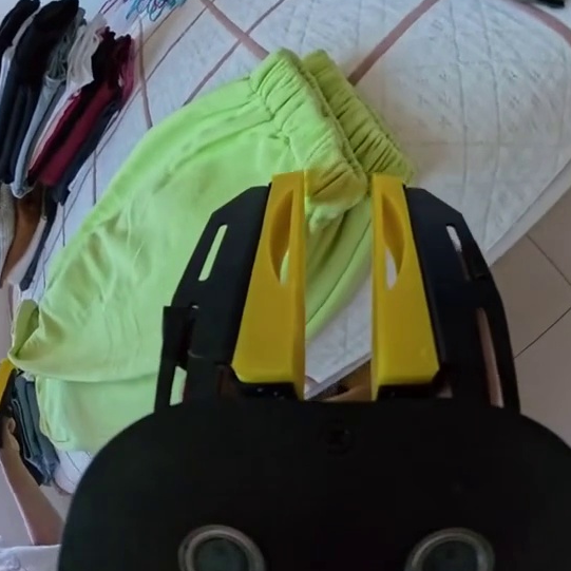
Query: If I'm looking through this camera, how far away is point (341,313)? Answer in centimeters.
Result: The camera is 25.7 centimeters from point (341,313).
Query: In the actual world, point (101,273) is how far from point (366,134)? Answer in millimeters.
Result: Close to 428 millimeters.
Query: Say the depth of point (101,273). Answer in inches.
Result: Roughly 16.6 inches.
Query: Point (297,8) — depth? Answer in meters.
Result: 0.259 meters, roughly.
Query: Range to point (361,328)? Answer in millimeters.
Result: Somewhere near 272 millimeters.
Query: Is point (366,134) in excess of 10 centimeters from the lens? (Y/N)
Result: Y.
